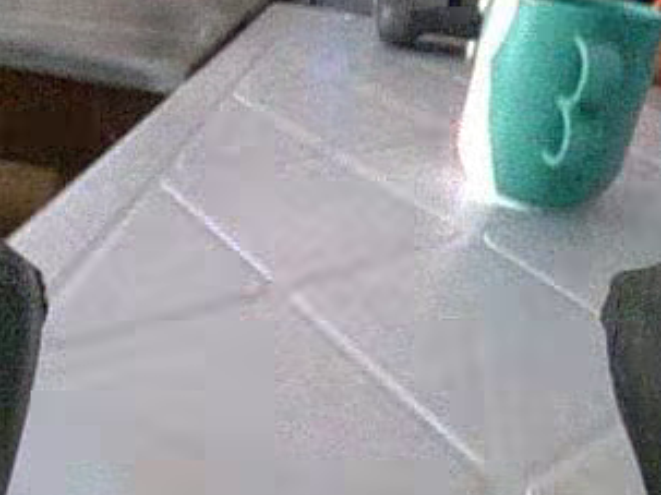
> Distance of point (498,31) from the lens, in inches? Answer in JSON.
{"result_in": 15.5}
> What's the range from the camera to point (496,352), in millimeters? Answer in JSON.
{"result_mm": 291}
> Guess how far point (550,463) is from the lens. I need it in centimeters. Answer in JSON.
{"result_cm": 24.0}
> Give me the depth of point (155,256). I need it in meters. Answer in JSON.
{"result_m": 0.310}
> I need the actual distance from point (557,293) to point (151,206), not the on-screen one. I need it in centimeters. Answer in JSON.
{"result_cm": 16.0}
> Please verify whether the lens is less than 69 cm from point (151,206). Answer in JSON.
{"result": true}
